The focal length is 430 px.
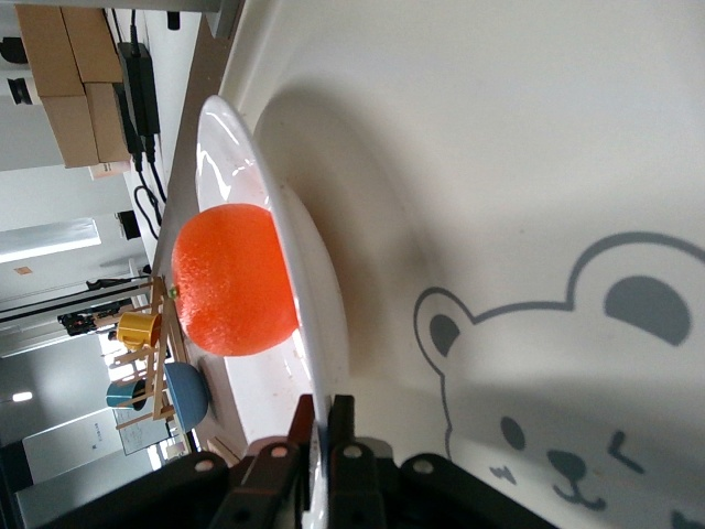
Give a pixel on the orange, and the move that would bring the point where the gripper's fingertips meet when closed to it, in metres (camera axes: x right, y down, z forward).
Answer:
[232, 282], offset (-0.041, -0.053, 0.016)

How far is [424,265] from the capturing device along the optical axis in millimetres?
156

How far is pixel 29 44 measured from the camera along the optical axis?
2.216 feet

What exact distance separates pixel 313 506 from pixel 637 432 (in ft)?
0.328

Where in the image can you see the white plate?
[226,133]

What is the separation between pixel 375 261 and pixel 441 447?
0.081 meters

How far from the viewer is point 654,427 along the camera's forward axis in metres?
0.098

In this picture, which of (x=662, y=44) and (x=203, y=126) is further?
(x=203, y=126)

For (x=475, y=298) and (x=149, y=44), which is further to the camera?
(x=149, y=44)

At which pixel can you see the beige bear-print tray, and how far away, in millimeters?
(528, 166), 110 millimeters

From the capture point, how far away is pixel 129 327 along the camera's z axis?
0.876 meters

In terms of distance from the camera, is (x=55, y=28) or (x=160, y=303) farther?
(x=160, y=303)

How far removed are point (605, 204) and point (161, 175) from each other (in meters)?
0.677

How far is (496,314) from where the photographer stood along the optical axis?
0.132m

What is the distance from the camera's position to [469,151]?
0.412ft

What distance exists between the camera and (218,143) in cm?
22.3

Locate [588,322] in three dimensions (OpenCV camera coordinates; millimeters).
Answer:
(59, 14, 106)

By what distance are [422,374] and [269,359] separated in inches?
5.55

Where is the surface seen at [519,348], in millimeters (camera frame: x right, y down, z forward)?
(49, 25, 127)

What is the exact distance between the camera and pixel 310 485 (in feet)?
0.430
